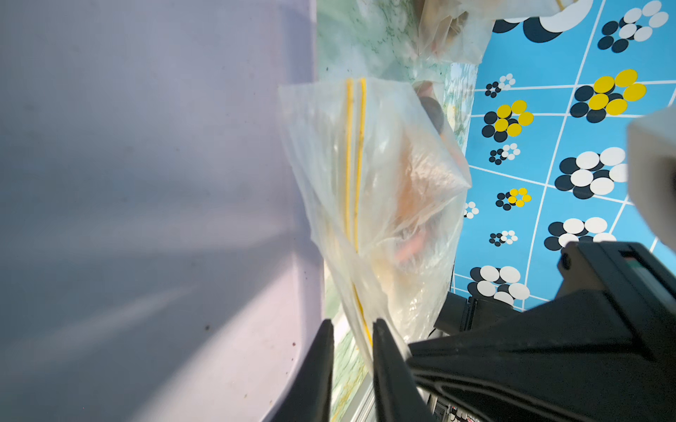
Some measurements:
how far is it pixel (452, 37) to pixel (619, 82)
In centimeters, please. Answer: I get 50 centimeters.
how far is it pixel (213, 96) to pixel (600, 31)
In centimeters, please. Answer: I get 70 centimeters.
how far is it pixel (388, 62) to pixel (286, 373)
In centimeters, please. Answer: I get 20 centimeters.
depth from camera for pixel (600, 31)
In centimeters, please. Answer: 45 centimeters.
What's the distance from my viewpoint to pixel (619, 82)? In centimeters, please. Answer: Approximately 45 centimeters.
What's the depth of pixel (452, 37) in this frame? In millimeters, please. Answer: I'd say 208 millimeters.
